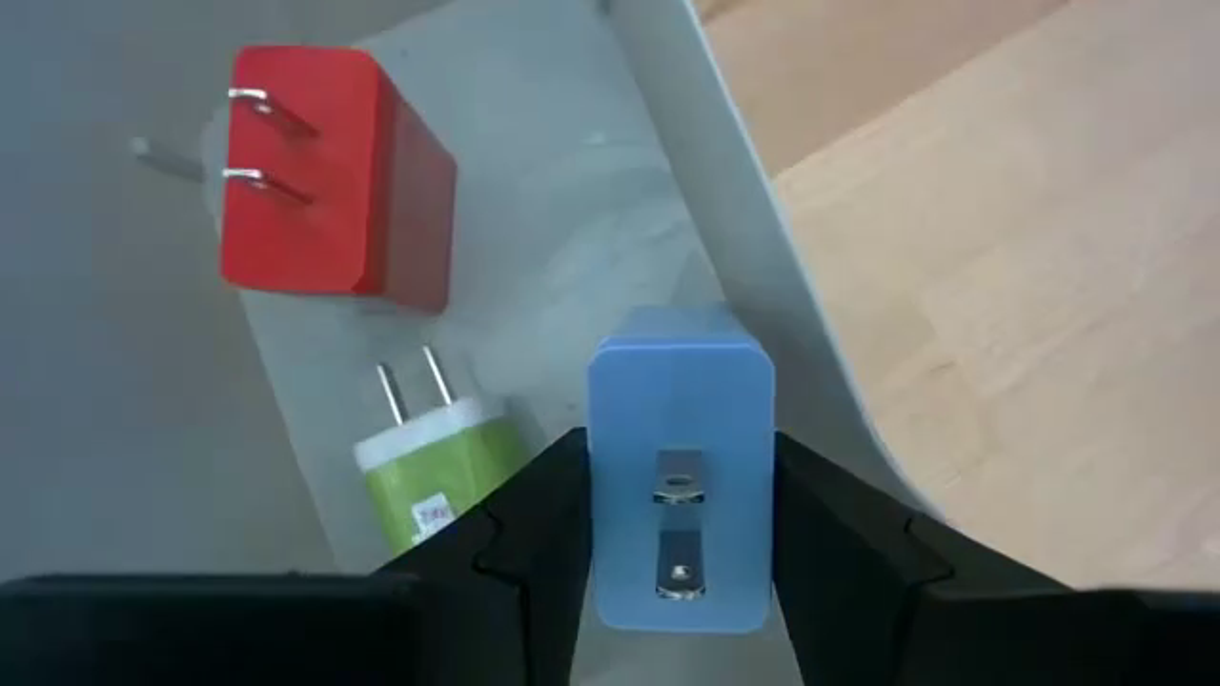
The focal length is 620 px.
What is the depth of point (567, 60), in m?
0.171
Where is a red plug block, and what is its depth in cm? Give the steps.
Location: (328, 176)
Opposite edges: (331, 296), (346, 49)
Apparent size = √((346 − 331)² + (296 − 49)²) = 247 px
Real size ≈ 4.5 cm
Distance from the camera = focal length × real size / apparent size = 620 × 4.5 / 247 = 11.3 cm
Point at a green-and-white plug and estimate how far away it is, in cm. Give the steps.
Location: (439, 475)
Opposite edges: (364, 478), (480, 400)
Apparent size = √((480 − 364)² + (478 − 400)²) = 140 px
Real size ≈ 3.0 cm
Distance from the camera = focal length × real size / apparent size = 620 × 3.0 / 140 = 13.3 cm
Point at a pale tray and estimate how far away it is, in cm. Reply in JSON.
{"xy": [765, 210], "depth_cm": 11.4}
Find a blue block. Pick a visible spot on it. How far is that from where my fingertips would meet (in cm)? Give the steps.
Where the fingertips would meet: pixel (672, 457), depth ≈ 11.0 cm
Blue block: pixel (679, 412), depth ≈ 8.8 cm
Ahead = object depth − fingertip depth = 8.8 − 11.0 = -2.2 cm
Right of the fingertips ≈ -0.1 cm
Down from the fingertips ≈ -1.0 cm
Straight-line distance = √(ahead² + right² + down²) = √((-2.2)² + (-0.1)² + (-1.0)²) = 2.4 cm
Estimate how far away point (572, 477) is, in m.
0.084
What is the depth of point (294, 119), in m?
0.109
